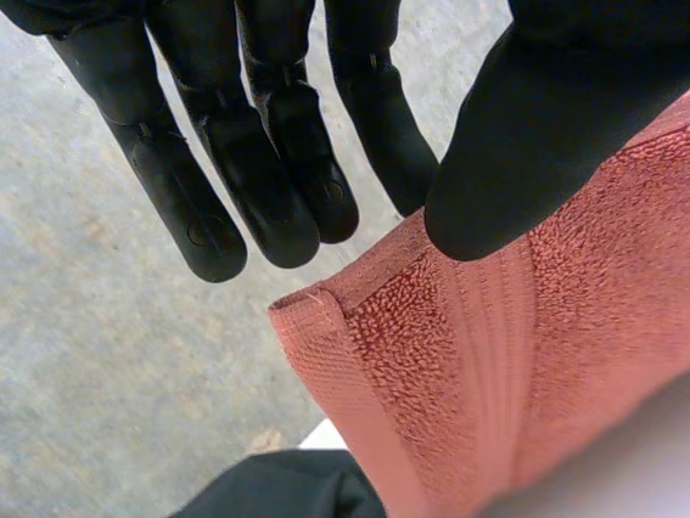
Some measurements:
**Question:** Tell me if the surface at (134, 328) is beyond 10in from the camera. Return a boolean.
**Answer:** True

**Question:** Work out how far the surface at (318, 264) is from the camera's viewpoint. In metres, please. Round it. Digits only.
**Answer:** 0.71

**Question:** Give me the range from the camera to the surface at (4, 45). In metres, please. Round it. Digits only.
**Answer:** 0.58

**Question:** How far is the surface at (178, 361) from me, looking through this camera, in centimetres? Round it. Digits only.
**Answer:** 64

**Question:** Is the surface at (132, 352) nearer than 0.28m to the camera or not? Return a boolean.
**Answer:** False

